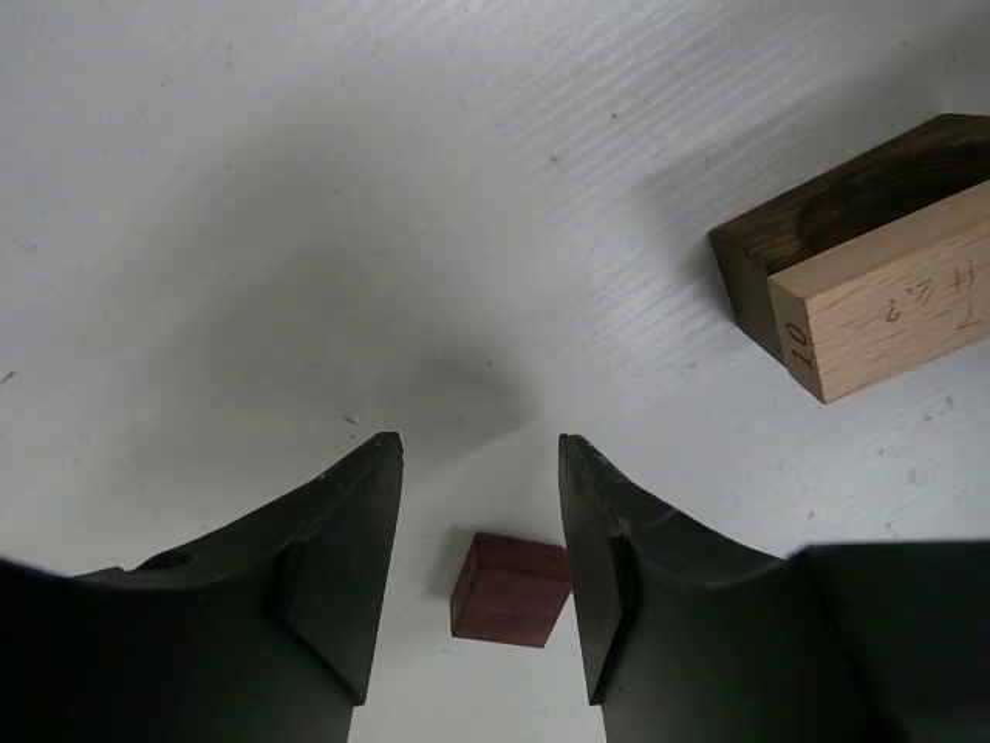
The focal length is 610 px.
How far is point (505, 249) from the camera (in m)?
0.14
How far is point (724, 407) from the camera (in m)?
0.17
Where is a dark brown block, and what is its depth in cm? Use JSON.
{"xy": [514, 584], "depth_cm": 17.1}
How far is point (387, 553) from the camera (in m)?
0.13
